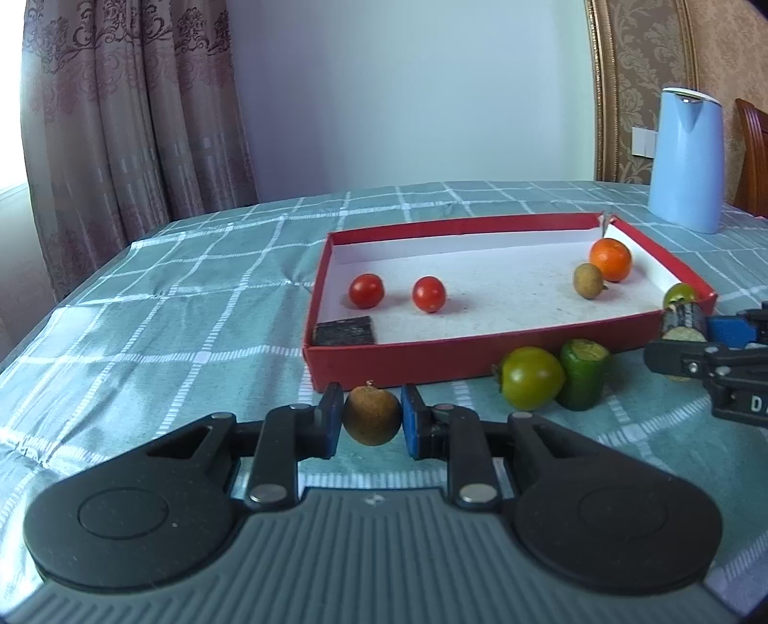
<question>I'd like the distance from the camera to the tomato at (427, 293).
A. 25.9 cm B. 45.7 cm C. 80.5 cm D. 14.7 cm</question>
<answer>A.</answer>
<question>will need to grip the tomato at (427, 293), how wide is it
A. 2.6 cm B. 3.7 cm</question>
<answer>A.</answer>
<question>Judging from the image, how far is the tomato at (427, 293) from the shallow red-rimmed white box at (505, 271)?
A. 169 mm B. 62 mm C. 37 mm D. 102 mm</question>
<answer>D.</answer>
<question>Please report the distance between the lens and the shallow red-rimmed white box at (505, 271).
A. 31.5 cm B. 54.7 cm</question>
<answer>A.</answer>
